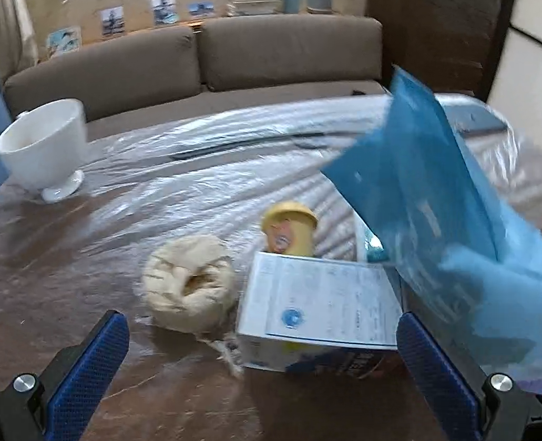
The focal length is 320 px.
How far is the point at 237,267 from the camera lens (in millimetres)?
197

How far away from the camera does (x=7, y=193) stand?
0.809ft

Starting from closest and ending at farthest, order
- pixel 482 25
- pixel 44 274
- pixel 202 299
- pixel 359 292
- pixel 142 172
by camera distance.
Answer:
pixel 359 292
pixel 202 299
pixel 44 274
pixel 142 172
pixel 482 25

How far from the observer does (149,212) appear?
0.23 metres

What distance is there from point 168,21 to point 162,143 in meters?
1.41

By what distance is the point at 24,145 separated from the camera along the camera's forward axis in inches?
8.79

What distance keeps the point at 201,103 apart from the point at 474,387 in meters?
1.42

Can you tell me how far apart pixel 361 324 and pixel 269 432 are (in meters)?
0.07

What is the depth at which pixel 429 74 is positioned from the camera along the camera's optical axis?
1.51 m

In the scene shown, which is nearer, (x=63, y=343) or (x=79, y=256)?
(x=63, y=343)

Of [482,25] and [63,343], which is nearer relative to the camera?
[63,343]

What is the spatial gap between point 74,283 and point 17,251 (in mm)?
73

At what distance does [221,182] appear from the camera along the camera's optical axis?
0.25 m

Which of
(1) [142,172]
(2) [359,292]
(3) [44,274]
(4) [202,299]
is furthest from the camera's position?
(1) [142,172]

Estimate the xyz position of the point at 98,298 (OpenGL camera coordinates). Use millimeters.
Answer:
(-106, -48, -176)

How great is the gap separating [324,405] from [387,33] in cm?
185.0

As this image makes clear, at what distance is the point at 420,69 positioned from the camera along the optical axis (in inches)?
58.24

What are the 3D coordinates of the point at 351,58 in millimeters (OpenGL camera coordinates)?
(408, 812, -1448)

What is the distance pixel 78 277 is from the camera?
185 mm

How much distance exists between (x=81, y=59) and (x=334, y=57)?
1171 millimetres

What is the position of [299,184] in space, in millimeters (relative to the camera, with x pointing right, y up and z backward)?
(23, 28, -253)

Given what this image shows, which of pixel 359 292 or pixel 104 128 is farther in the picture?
pixel 104 128

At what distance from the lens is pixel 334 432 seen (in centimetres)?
12.9
